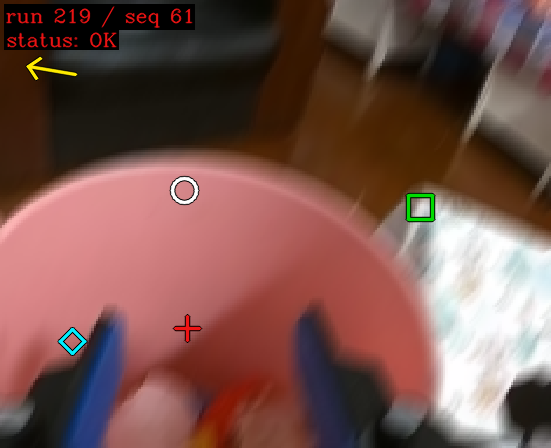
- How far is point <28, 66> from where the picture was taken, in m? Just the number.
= 0.802
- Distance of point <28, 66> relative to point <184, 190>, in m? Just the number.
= 0.710
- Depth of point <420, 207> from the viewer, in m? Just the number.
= 0.357
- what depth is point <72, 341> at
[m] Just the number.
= 0.280
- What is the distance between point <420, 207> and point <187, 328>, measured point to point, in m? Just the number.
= 0.195
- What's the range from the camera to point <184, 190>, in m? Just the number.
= 0.292
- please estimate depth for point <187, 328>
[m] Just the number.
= 0.347
